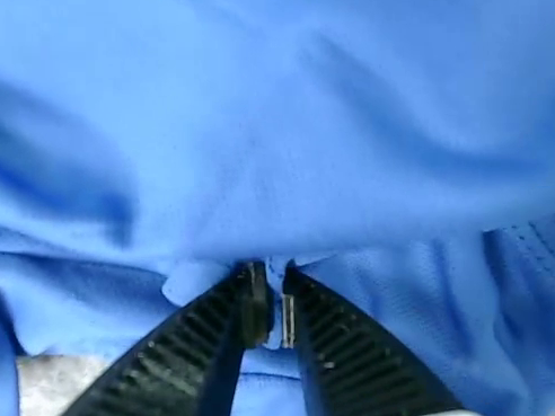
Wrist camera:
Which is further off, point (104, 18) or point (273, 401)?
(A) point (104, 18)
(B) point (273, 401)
(B) point (273, 401)

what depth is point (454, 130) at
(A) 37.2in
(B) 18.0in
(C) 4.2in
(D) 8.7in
(C) 4.2in

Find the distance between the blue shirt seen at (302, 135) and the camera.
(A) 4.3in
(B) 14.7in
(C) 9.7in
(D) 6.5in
(A) 4.3in

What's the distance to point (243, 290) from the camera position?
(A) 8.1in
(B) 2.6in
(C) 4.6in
(C) 4.6in

